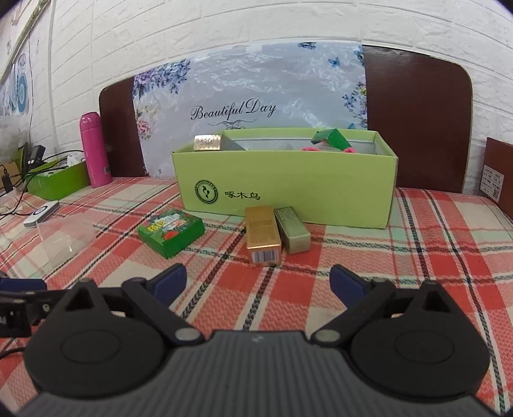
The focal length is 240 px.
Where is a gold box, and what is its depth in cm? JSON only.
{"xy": [262, 236], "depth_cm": 22.6}
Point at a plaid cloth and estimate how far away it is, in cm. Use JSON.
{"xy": [453, 239], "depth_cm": 21.3}
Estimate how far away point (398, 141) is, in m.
0.340
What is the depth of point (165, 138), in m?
0.479
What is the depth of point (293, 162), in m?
0.251
